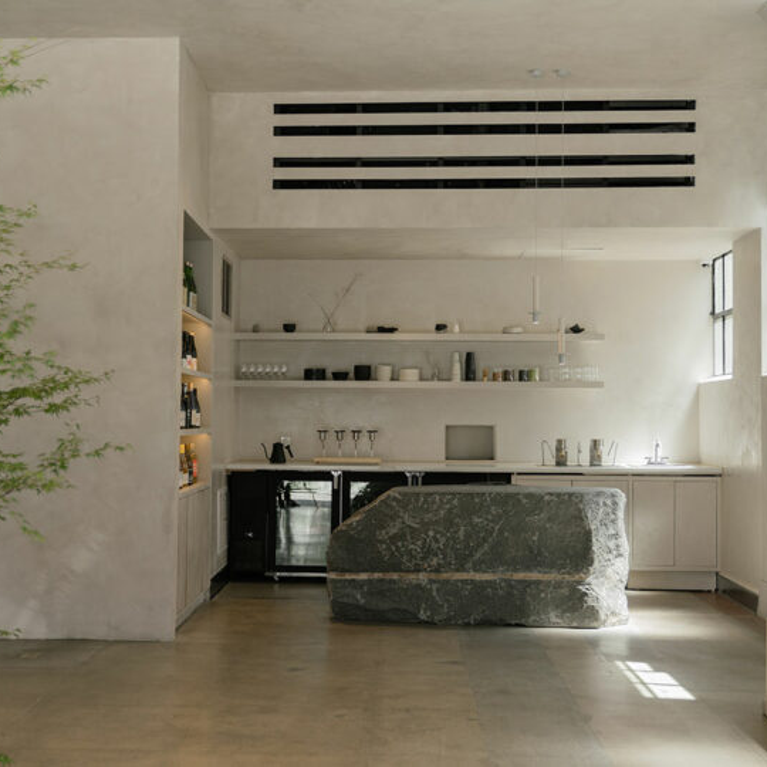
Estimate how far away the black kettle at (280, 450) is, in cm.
828.9
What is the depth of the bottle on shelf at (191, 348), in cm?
694.5
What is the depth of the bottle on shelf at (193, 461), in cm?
719.5
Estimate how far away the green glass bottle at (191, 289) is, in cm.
697.7
